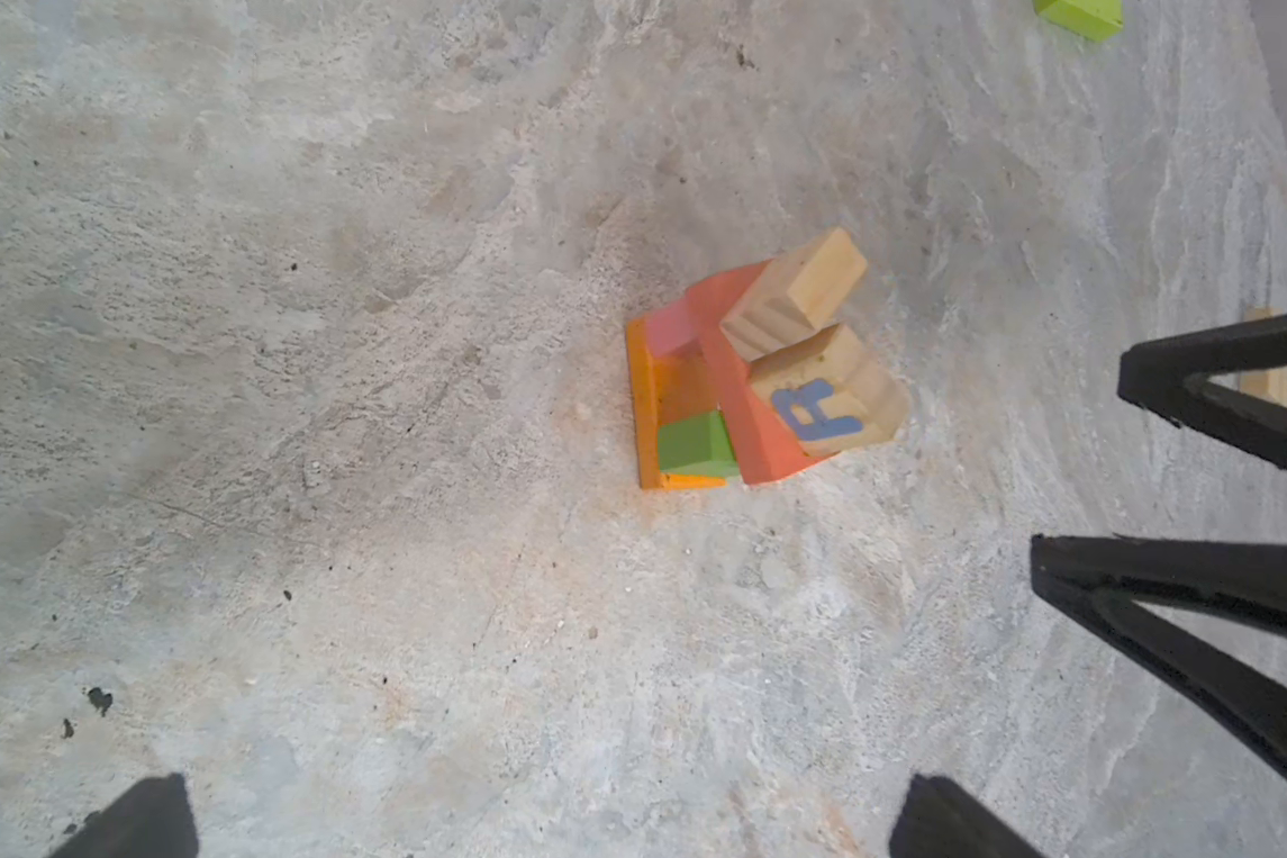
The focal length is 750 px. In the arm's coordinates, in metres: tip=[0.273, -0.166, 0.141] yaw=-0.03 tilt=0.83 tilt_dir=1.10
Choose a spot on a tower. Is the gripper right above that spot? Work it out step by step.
Tower: at (751, 382)
Spot straight below the gripper: (332, 699)
Gap right in the picture ≈ 0.104 m
Gap up in the picture ≈ 0.081 m
Picture right, in the arm's axes = (cos(yaw), sin(yaw)) = (cos(-0.03), sin(-0.03)) = (1.000, -0.030)
Picture up, in the arm's axes = (-sin(yaw), cos(yaw)) = (0.030, 1.000)
Move = gap right · picture right + gap up · picture up = 0.104 · (1.000, -0.030) + 0.081 · (0.030, 1.000) = (0.106, 0.078) m
New position = tip + move = (0.273, -0.166) + (0.106, 0.078) = (0.379, -0.088) m
Distance to move = √(0.106² + 0.078²) = 0.132 m
Lined up (within 0.02 m)? 0.132 ≥ 0.02, so no
